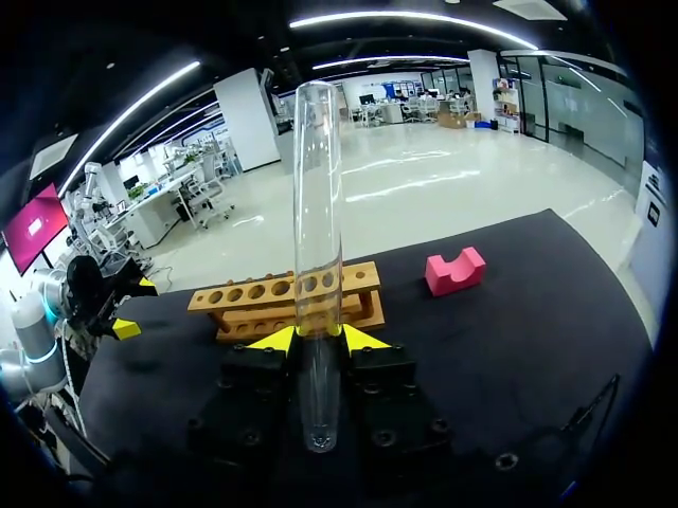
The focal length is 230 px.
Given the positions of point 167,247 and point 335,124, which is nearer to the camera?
point 335,124

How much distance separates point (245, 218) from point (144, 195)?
228.4 cm

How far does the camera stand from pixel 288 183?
3.352 meters

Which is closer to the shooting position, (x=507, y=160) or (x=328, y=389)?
(x=328, y=389)

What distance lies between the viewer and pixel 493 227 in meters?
0.350

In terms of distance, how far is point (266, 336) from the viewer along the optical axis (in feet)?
0.914

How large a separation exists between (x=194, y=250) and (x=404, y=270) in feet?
8.637

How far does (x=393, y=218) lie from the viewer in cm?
195.6

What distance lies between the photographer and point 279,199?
2.908 meters

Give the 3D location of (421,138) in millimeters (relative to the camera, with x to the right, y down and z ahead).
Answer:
(1996, -2251, 3956)

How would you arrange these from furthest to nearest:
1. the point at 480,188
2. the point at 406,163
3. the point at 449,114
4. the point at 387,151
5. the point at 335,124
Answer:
the point at 449,114, the point at 387,151, the point at 406,163, the point at 480,188, the point at 335,124

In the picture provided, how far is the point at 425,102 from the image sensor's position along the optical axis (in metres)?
4.854

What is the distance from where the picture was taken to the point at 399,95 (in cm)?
531.9

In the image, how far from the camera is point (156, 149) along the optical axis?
460.0cm

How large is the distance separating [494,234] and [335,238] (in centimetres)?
39.8

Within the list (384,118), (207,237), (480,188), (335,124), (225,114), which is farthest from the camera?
(384,118)

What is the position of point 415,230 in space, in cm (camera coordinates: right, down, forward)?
(74.7, -13.3, 173.6)

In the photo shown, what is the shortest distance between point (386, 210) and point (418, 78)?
609.9 centimetres

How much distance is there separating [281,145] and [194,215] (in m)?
1.831

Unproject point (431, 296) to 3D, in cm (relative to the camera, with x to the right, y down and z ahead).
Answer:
(14.6, 6.9, 27.6)

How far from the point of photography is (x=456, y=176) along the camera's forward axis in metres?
2.374

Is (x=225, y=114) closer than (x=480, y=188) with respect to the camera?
No

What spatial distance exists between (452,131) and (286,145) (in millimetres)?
3886
